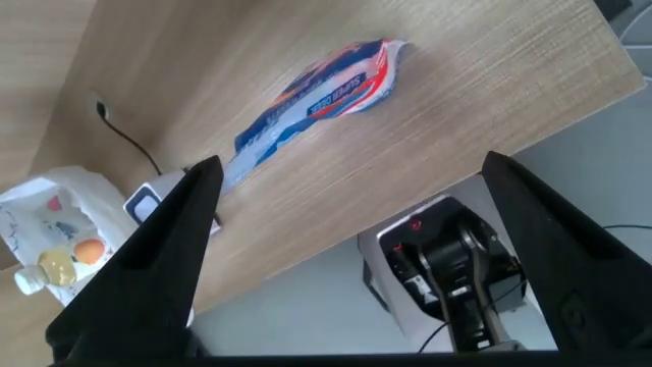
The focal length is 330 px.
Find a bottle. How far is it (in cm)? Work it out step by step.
Pixel: (66, 264)
Opposite edges: (56, 247), (65, 285)
Size in the image = sqrt((65 - 56)**2 + (285 - 247)**2) = 39 px
Physical size ~ 6.1 cm
Depth = focal length * physical size / size in the image = 330 * 6.1 / 39 = 51.6 cm
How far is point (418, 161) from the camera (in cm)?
33.6
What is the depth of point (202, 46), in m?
0.404
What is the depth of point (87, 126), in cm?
57.6
